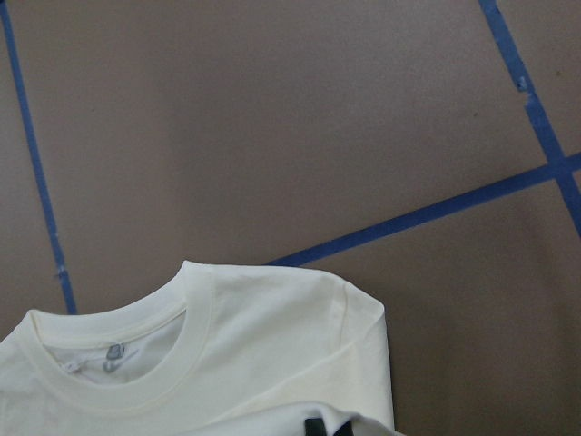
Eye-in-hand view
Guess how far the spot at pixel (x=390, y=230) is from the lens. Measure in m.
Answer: 0.275 m
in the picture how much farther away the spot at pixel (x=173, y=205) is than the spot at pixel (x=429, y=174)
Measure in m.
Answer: 0.049 m
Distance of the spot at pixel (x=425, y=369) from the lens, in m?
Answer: 0.264 m
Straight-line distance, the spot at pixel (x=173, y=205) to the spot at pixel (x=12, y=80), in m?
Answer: 0.202 m
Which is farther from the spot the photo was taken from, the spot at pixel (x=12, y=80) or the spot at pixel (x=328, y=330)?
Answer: the spot at pixel (x=12, y=80)
